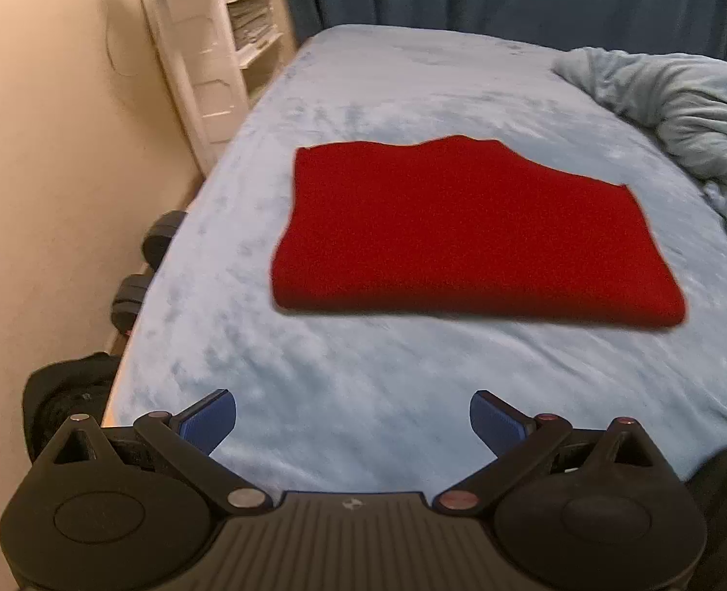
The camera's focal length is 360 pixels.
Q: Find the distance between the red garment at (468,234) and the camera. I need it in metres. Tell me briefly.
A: Approximately 0.384 meters.
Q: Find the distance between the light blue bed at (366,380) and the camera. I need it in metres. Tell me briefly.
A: Approximately 0.320 meters.
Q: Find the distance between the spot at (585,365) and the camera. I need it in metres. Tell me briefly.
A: Approximately 0.325 meters.
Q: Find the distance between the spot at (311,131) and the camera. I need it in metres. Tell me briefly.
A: Approximately 0.598 meters.
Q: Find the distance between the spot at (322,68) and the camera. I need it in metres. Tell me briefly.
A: Approximately 0.830 meters.
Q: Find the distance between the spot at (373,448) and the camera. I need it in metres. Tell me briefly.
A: Approximately 0.284 meters.
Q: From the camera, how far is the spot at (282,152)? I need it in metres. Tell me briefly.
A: About 0.560 meters from the camera.
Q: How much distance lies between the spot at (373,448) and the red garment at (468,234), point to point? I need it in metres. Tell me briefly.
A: Roughly 0.244 meters in a straight line.
